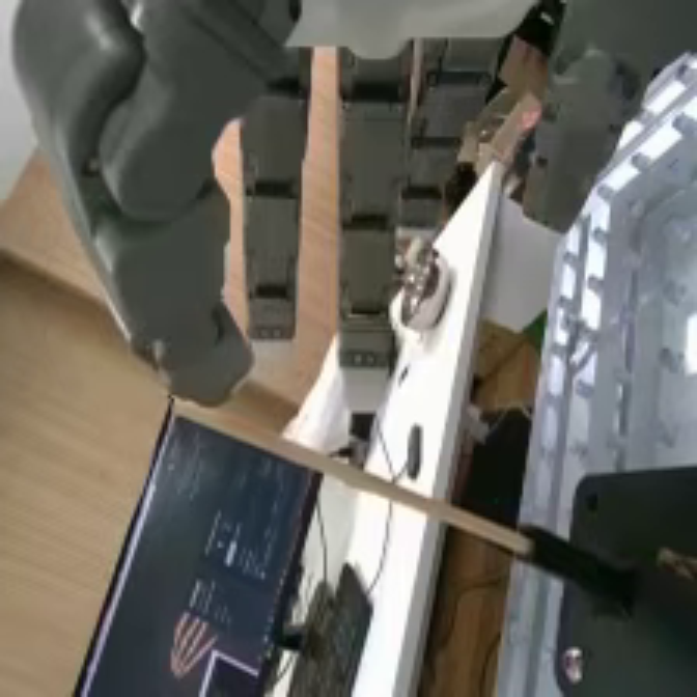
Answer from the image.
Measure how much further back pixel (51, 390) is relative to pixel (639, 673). 2.19 m
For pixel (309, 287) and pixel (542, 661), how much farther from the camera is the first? 2.44 m
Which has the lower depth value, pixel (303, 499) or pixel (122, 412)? Pixel (303, 499)
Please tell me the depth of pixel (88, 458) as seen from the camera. 2.31 m
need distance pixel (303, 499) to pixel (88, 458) 2.02 m
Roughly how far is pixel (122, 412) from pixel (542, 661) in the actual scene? 2.60 m
